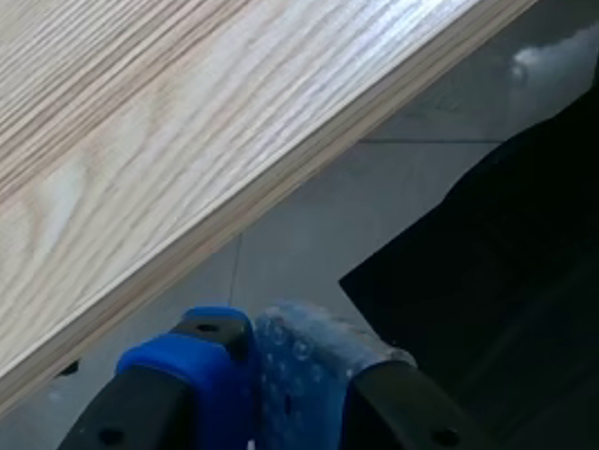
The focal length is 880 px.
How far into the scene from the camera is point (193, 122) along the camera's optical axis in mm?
205

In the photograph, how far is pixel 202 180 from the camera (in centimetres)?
20.0

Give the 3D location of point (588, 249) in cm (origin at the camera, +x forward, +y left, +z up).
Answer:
(39.8, -12.3, -1.1)

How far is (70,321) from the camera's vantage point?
197 mm

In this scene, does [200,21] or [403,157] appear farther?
[403,157]

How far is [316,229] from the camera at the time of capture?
103.4cm

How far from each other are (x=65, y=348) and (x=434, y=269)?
24.9 cm

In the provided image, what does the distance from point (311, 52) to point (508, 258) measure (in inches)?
9.07

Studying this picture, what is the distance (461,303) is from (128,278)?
0.241 meters

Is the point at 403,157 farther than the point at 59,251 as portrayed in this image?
Yes

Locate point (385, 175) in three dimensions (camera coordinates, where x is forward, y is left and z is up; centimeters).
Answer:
(103.1, -9.5, 5.4)

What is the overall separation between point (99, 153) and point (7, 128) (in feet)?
0.094

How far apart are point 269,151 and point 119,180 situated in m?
0.037

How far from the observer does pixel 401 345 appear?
41.4cm

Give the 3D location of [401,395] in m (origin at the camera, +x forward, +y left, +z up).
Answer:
(0.097, -0.011, -0.019)

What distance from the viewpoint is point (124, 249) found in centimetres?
19.9

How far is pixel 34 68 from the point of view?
0.223 m

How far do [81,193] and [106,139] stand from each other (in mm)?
14

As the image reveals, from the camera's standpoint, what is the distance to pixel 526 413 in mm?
384

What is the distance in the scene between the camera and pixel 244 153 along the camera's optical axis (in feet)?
0.652
